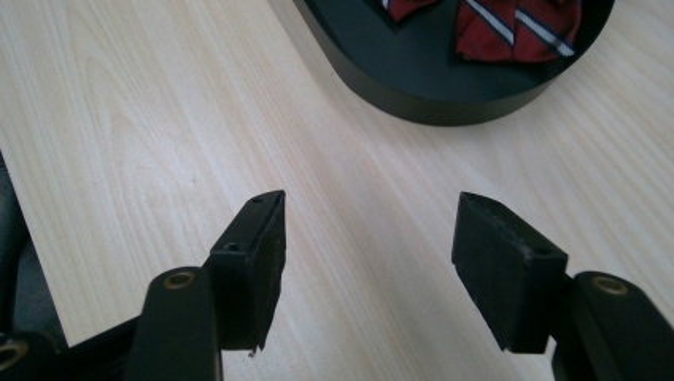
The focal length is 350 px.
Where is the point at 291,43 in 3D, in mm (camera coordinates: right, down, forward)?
(-27, -88, 206)

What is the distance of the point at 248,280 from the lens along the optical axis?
7.0cm

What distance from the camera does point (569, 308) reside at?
0.065m

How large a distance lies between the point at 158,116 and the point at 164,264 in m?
0.086

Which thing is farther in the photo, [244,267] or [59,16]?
[59,16]

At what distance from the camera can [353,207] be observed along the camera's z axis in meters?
0.184

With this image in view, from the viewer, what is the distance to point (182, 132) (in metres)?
0.199

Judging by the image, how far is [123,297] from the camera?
0.594ft

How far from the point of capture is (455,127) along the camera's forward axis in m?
0.190

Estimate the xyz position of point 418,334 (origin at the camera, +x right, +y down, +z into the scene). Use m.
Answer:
(0.041, 0.071, 0.170)

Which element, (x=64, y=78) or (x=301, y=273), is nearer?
(x=301, y=273)

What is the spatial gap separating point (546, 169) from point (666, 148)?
64mm

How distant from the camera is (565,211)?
17.8 cm

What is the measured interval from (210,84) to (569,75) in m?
0.206

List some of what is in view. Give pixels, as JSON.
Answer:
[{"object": "bow tie", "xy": [517, 32]}]

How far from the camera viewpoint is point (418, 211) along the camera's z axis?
0.598 ft

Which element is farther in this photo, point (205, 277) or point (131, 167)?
point (131, 167)

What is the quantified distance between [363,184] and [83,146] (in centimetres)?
16.4
